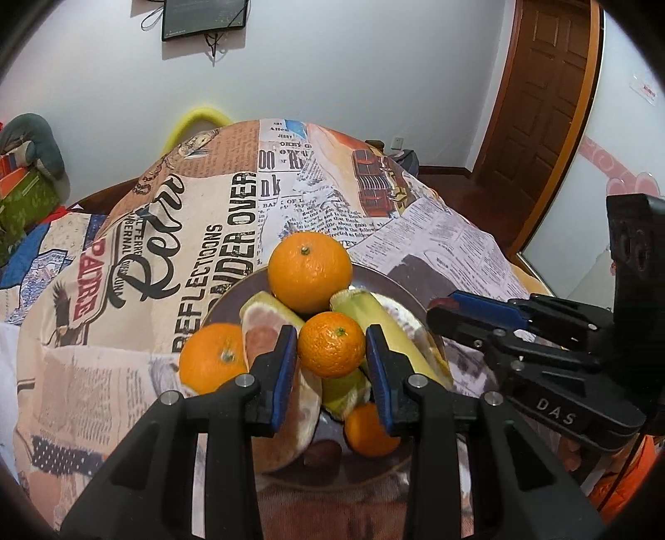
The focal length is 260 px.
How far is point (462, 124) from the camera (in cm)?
167.5
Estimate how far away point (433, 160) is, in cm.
187.2
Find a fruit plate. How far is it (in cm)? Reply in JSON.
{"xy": [349, 471], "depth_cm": 12.5}
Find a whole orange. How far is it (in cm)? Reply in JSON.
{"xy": [310, 267], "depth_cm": 18.3}
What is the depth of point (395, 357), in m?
0.093
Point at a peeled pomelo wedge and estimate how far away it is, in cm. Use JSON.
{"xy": [264, 315], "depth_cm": 13.1}
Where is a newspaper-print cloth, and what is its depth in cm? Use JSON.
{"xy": [206, 216], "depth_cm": 33.8}
